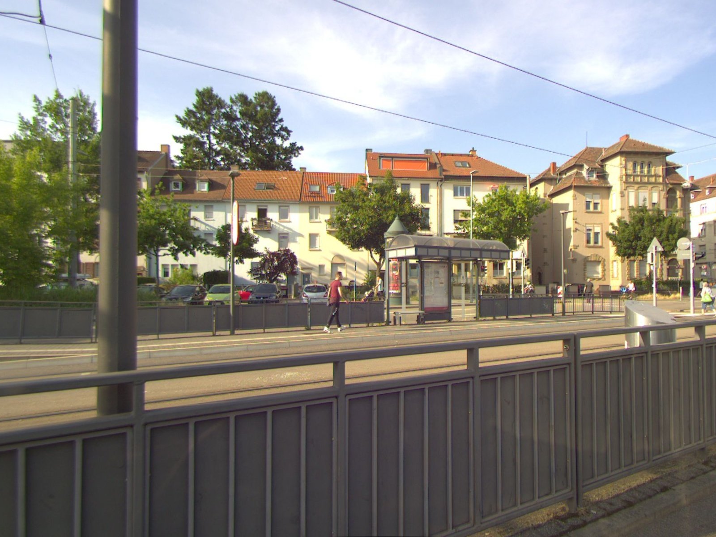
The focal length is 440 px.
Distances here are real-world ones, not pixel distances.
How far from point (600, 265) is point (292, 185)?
36791mm

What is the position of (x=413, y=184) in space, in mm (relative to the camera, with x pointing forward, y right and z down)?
(49157, 6273, -9073)

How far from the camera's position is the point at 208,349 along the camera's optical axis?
10.0 m

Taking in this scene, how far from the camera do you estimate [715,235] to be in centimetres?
6391

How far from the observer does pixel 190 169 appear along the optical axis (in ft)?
171

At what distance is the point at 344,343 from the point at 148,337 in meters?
5.04

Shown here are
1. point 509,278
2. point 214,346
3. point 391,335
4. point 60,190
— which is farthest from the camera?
point 509,278

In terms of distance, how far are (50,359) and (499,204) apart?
114 feet

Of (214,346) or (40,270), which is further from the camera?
(40,270)

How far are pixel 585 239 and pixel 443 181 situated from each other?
20.2m

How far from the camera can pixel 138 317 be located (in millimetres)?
12018

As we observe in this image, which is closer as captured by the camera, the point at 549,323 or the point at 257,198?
the point at 549,323

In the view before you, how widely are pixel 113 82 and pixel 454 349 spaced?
8979 millimetres

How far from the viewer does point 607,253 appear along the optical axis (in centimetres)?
4982

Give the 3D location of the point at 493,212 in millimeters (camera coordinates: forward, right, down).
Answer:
(40529, 12711, -4988)

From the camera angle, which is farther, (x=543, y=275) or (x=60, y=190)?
(x=543, y=275)

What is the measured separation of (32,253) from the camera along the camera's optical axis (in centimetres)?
2028

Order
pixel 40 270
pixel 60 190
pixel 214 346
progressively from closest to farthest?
pixel 214 346 → pixel 40 270 → pixel 60 190

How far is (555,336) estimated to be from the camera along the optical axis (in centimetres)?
1170

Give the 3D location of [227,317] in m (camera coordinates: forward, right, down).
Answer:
(12.97, -3.75, 1.35)

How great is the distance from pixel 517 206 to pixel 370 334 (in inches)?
1161

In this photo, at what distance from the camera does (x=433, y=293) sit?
1649 centimetres

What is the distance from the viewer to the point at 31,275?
68.0 ft
